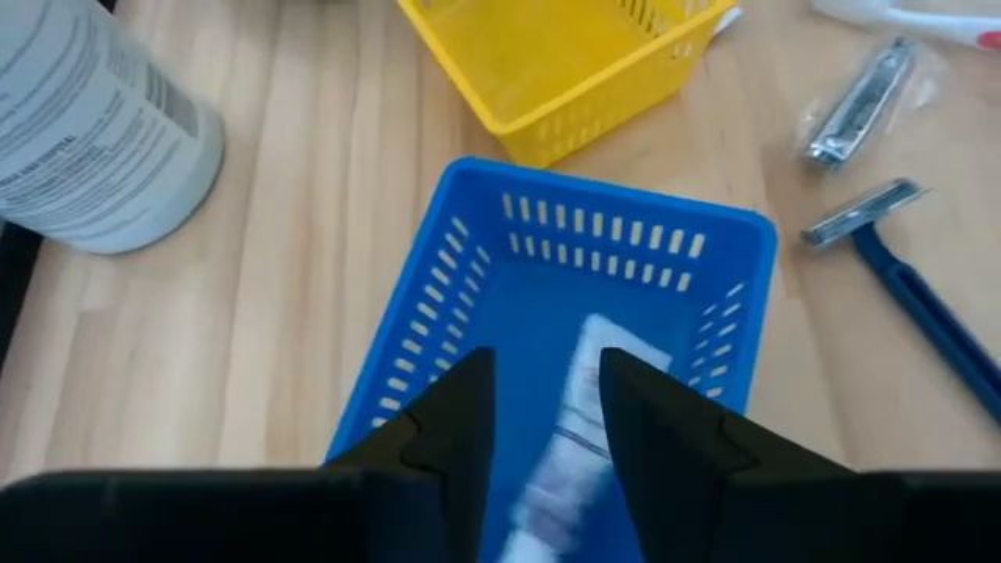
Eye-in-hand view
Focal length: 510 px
Width-wise, the packaged nail clipper comes in at three centimetres.
The direct distance between the razor near (x=922, y=302) and the packaged nail clipper near (x=859, y=107) works out to nine centimetres.
From the viewpoint of this photo, the packaged nail clipper is twenty-two centimetres away.
The razor lies at roughly nineteen centimetres from the camera.
